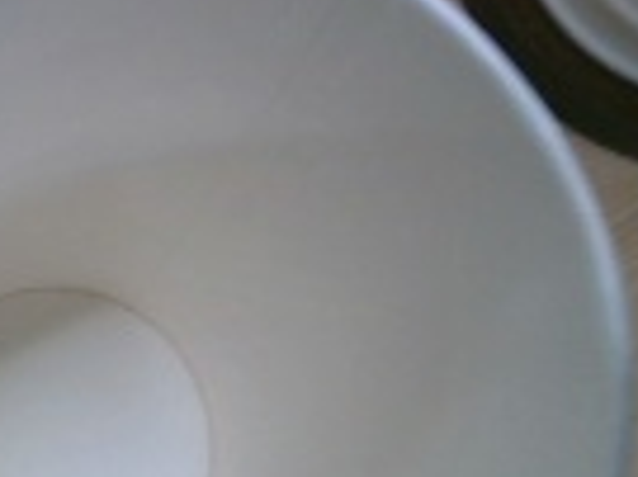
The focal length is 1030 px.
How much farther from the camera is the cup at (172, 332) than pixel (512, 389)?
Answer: 69 mm
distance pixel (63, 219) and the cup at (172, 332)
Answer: 35 mm
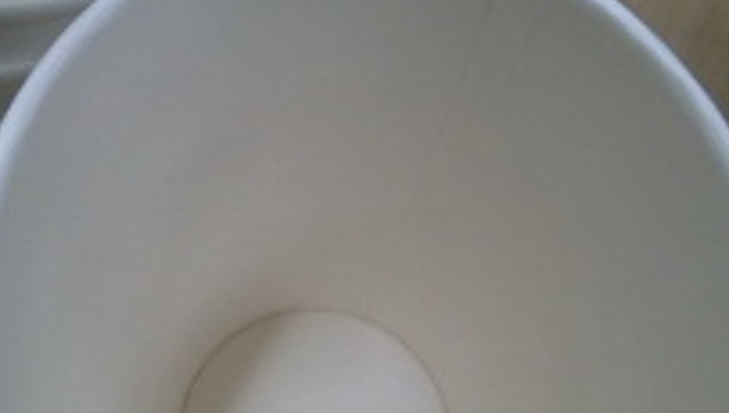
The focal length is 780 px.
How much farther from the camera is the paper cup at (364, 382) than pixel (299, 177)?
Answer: 36 mm
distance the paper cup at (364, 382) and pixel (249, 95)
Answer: 79 mm
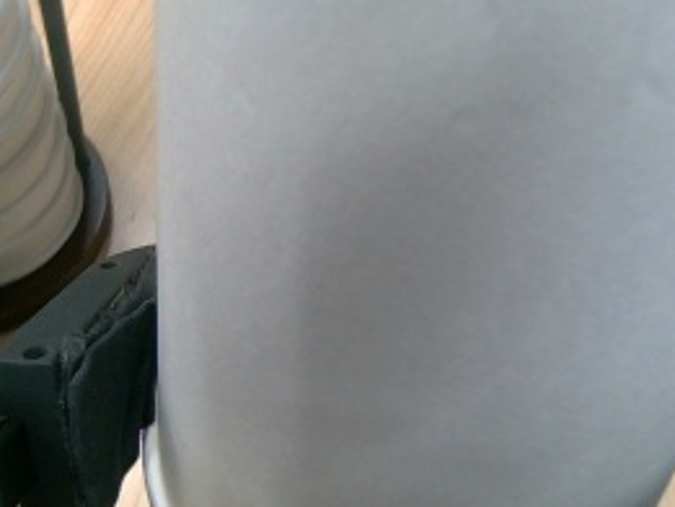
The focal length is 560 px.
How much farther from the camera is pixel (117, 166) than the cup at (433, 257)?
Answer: 188 mm
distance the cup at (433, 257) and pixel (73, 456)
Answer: 51 mm
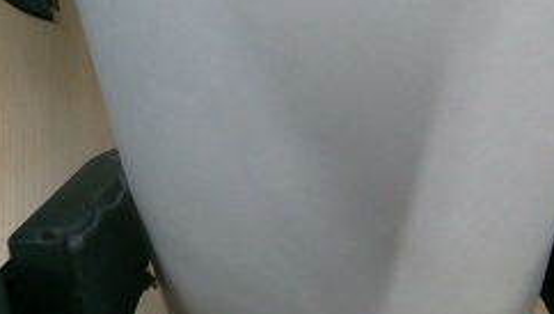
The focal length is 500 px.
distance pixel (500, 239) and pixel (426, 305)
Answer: 12 mm
